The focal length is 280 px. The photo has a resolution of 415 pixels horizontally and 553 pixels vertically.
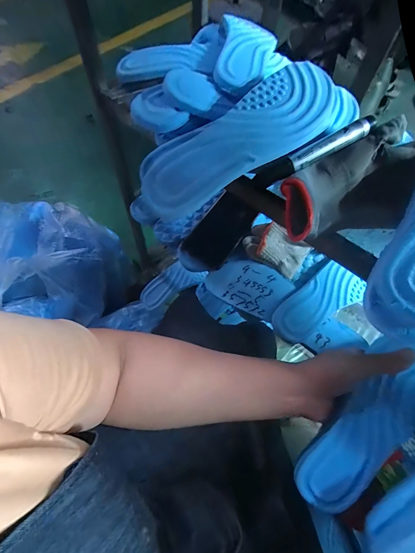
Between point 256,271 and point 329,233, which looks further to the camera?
point 256,271

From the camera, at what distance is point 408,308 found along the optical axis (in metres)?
0.194

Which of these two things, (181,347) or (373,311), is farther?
(181,347)

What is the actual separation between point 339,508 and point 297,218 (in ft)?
0.983

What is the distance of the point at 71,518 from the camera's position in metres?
0.176

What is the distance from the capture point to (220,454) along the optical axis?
378mm

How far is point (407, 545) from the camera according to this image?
214mm

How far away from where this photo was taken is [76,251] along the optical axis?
713 mm

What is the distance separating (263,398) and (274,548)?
21.9cm

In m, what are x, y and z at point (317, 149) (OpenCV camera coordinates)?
(0.106, -0.122, 0.271)

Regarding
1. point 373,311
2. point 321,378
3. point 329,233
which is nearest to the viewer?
point 373,311

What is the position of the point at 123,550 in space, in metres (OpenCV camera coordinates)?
(-0.060, 0.194, 0.199)

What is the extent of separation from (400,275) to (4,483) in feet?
0.923

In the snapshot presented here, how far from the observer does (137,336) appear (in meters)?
0.323

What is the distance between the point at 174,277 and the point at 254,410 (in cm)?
41.1

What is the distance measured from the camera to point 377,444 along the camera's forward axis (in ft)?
0.945

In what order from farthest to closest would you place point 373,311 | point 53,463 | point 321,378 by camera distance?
point 321,378
point 373,311
point 53,463

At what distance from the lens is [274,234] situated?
0.445 metres

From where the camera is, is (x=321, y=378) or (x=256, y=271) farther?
(x=256, y=271)

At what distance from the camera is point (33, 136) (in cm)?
59.7

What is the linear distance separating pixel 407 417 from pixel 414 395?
0.026m

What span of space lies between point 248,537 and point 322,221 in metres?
0.395

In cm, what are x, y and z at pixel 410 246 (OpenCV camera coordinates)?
(15.2, -2.2, 21.0)
